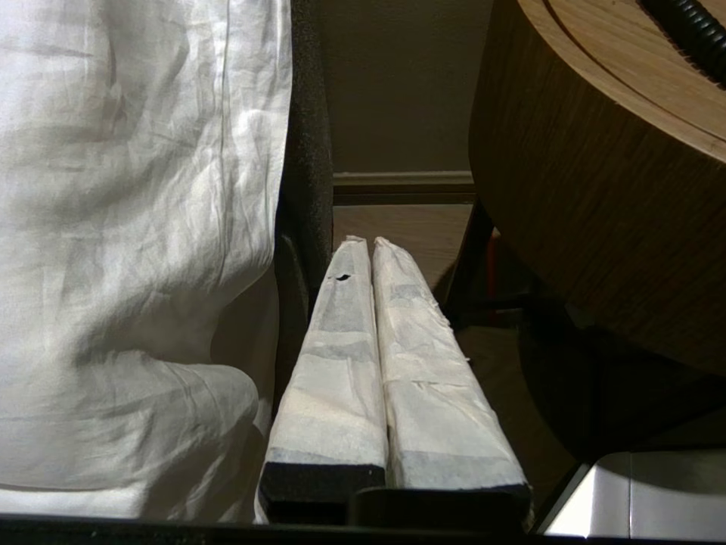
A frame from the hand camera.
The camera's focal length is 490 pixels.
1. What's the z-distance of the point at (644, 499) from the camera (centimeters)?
Approximately 47.9 cm.
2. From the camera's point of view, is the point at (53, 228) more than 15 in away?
No.
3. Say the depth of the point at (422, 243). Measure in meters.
Approximately 0.971 m.
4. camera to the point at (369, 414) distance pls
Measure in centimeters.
Approximately 7.5 cm.
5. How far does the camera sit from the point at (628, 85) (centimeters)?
Approximately 25.5 cm.
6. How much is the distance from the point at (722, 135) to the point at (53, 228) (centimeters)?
Approximately 28.6 cm.
